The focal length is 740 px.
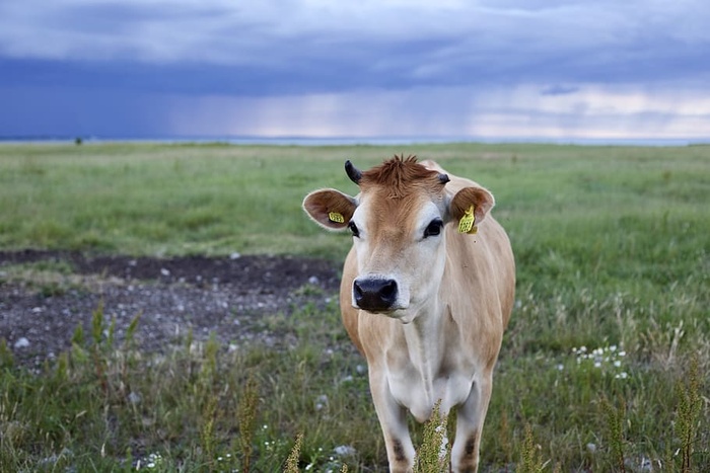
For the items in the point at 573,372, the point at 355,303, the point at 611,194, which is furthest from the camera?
the point at 611,194

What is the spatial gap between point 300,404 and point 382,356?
58.7 inches

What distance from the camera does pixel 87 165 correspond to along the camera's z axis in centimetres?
2794

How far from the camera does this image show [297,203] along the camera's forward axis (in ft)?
52.4

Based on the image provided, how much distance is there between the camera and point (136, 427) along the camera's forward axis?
17.7 ft

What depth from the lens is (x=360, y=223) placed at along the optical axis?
12.8ft

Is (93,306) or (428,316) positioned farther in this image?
(93,306)

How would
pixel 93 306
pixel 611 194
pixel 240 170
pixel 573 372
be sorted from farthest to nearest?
pixel 240 170, pixel 611 194, pixel 93 306, pixel 573 372

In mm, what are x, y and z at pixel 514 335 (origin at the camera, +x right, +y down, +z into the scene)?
(1506, 937, 6941)

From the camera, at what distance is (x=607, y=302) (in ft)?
24.1

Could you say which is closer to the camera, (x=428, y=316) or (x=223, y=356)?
(x=428, y=316)

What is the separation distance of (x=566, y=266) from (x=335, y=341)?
3491mm

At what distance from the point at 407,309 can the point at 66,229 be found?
34.3 feet

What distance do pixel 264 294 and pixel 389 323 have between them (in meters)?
5.03

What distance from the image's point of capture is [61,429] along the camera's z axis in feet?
17.2

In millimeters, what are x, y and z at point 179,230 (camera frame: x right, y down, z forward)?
(-3271, -113, 13688)

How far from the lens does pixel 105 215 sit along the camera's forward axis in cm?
1441

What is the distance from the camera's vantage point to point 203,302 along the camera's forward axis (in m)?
8.76

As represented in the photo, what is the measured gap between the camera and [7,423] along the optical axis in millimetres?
5082

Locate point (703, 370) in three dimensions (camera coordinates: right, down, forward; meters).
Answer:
(2.73, 1.05, 5.78)

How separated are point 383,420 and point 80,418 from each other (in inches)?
95.1

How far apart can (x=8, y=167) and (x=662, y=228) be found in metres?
22.2

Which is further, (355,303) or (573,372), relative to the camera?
(573,372)
